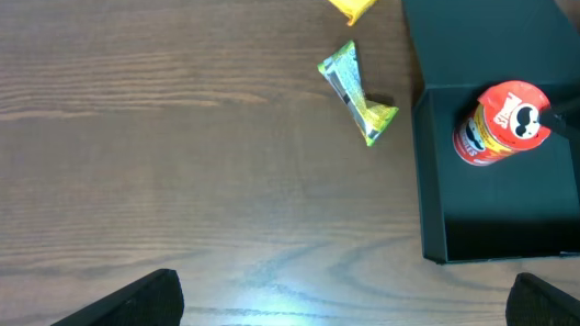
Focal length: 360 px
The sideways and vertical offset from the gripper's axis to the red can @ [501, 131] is 15.5 centimeters right and 5.1 centimeters down.
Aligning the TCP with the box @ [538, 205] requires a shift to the right.
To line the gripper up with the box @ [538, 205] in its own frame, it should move 23.9 centimeters right and 16.3 centimeters down.
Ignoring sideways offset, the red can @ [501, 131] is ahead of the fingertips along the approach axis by 25.4 centimeters.
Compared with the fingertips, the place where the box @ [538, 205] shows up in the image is higher.
